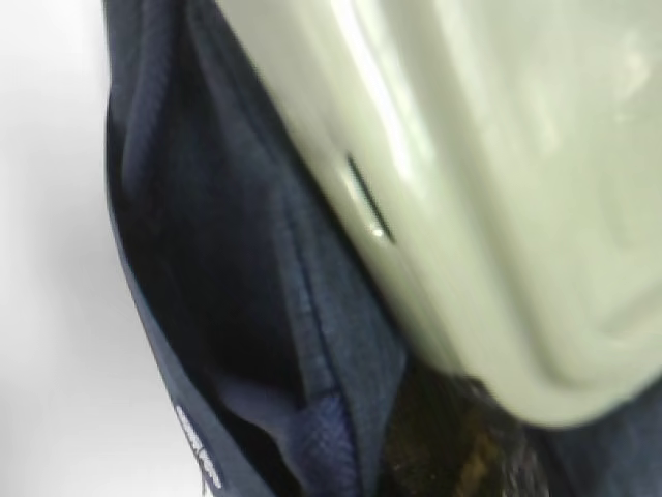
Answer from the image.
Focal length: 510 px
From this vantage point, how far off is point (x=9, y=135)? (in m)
0.305 meters, roughly.
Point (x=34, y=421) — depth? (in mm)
That's 288 millimeters.
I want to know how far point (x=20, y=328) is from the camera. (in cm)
29.3 centimeters.
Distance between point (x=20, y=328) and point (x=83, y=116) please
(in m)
approx 0.129 meters
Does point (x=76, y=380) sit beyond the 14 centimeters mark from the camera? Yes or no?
yes
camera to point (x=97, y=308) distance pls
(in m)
Maybe 0.297 meters.
